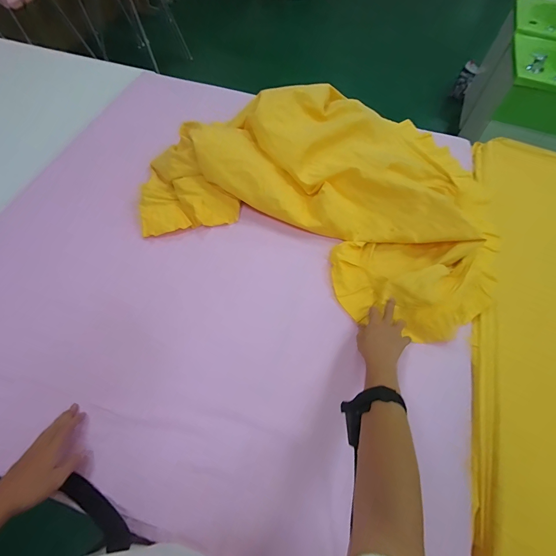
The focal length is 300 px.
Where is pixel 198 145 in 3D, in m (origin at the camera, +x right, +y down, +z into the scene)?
(-0.198, -0.330, 0.761)

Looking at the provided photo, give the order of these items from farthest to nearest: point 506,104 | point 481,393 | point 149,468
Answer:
point 506,104
point 481,393
point 149,468

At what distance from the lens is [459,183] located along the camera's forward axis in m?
0.892

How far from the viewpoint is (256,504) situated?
20.76 inches

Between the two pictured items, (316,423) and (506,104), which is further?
(506,104)

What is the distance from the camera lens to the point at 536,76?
1.733 m

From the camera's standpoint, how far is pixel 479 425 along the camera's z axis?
58.6cm

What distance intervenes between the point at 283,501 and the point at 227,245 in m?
0.567

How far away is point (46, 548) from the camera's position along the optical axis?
0.446 m

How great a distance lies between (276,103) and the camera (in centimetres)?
87.8

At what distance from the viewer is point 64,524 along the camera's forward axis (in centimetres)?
47.1

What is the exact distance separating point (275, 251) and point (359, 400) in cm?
43.7

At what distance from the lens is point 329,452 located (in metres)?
0.551

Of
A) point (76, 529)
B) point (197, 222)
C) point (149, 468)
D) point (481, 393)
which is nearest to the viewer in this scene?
point (76, 529)

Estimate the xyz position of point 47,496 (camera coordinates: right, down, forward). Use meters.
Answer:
(-0.355, 0.335, 0.468)

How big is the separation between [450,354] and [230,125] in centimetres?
87.0

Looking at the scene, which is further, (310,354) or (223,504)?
(310,354)

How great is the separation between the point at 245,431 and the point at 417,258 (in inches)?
22.71

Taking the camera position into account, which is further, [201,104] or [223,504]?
[201,104]

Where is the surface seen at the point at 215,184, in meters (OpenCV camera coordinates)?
(-0.165, -0.246, 0.798)

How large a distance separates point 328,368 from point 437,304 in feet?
0.908

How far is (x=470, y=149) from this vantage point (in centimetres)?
104.0

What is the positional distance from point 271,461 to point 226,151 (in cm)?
70.3
